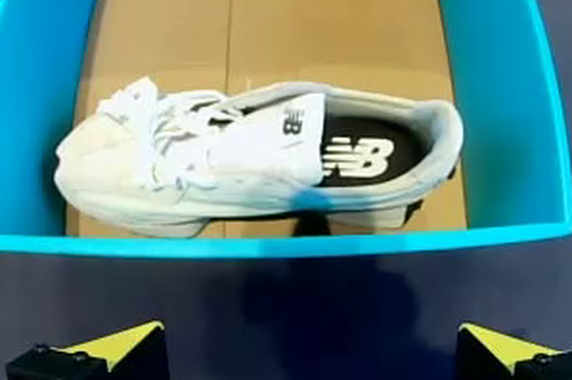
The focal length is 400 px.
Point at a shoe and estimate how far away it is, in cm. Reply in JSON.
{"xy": [251, 161], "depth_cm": 21.7}
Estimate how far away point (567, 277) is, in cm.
35.0
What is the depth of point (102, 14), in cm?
33.2
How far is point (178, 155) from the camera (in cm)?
23.4
